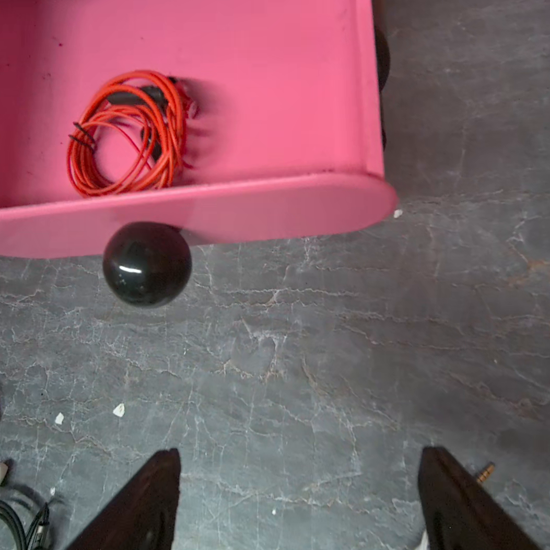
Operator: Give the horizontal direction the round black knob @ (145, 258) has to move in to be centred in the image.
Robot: right
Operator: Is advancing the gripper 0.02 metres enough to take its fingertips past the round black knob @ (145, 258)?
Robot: no
